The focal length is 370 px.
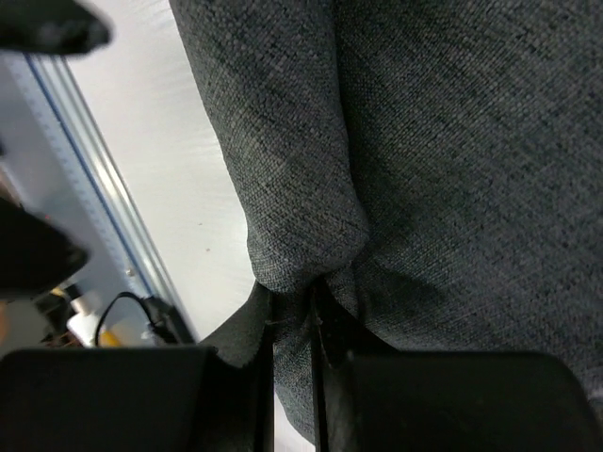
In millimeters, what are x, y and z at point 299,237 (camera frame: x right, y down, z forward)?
(0, 4, 113)

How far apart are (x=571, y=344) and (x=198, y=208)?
190 millimetres

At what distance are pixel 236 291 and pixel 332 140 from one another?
160mm

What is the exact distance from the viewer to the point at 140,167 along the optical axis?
251 mm

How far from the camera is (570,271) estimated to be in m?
0.096

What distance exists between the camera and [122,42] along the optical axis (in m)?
0.189

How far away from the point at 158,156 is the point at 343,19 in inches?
6.26

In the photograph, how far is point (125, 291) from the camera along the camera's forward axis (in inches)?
16.60

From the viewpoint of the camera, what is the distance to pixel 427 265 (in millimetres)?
119

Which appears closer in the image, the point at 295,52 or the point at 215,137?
the point at 295,52

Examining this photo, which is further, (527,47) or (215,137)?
(215,137)

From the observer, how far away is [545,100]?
0.084 metres

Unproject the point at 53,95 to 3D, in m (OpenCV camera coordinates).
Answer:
(-0.194, -0.102, 0.287)

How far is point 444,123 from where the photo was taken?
9.8 centimetres

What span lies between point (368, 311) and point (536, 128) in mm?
84

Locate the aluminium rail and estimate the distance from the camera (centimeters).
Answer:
(94,179), 31.5 centimeters

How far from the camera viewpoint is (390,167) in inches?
4.43

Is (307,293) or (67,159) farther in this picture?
(67,159)
